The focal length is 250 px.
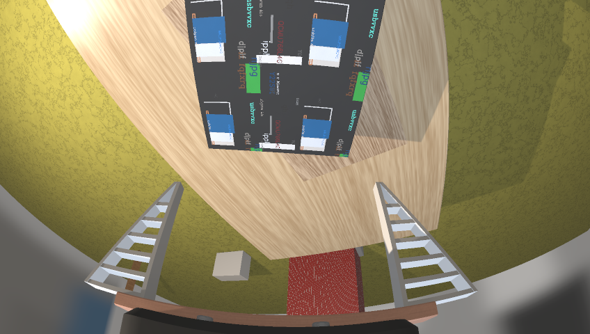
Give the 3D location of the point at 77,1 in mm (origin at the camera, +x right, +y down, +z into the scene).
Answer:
(-336, -256, 221)

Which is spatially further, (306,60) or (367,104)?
(367,104)

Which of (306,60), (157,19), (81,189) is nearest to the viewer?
(306,60)

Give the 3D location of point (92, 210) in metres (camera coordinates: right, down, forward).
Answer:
(-1.979, 0.424, 1.868)

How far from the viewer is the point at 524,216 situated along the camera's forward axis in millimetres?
1739

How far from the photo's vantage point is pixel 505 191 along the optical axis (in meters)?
1.459

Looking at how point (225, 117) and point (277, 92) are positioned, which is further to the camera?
point (225, 117)

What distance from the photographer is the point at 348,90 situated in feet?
0.880

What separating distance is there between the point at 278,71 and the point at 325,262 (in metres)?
1.810

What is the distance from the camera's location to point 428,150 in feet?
1.403

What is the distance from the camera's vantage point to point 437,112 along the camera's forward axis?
0.366m

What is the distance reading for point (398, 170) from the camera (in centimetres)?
46.8

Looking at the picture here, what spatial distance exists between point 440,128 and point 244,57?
345mm

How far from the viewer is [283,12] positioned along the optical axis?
20.8 cm

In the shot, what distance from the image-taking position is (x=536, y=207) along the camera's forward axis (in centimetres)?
163.4

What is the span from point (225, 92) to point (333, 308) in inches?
67.64

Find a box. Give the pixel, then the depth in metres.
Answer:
(282, 72), 0.255 metres

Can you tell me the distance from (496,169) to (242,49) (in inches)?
68.88
